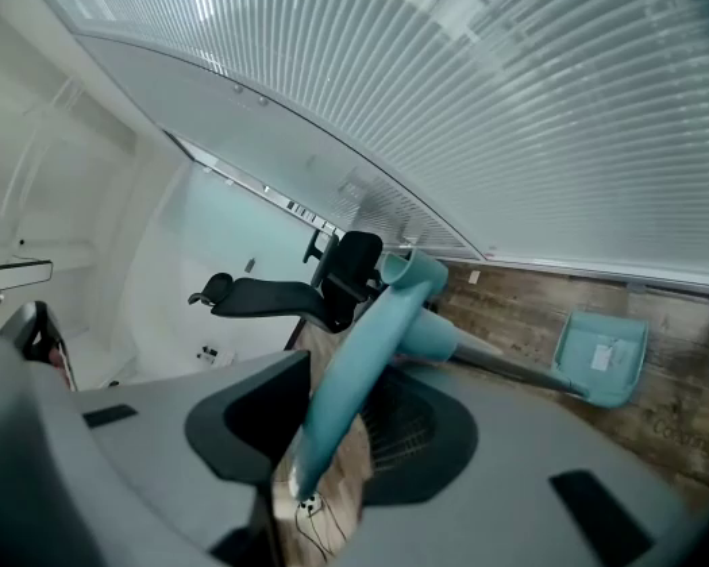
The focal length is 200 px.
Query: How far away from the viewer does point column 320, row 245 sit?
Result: Approx. 2526 mm
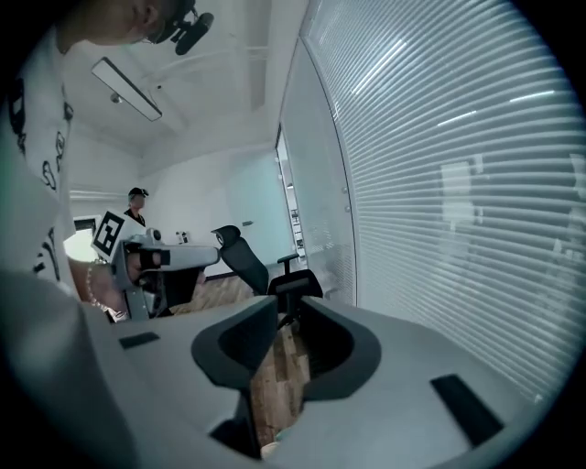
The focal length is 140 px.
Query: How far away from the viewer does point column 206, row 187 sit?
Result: Approx. 2287 mm
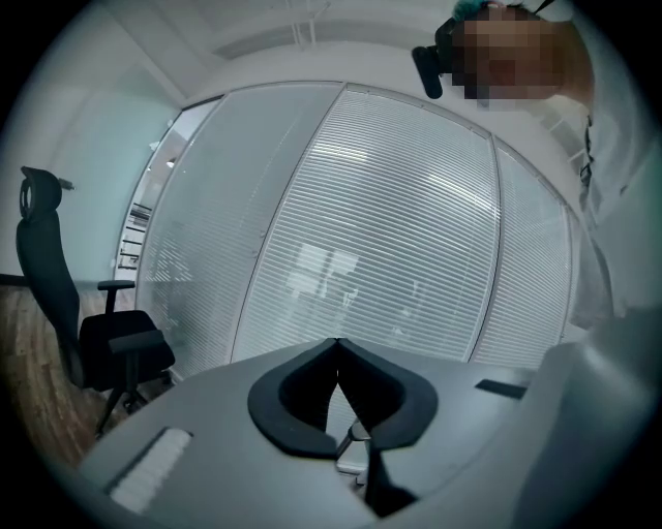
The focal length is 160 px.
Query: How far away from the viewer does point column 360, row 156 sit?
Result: Approx. 675 mm
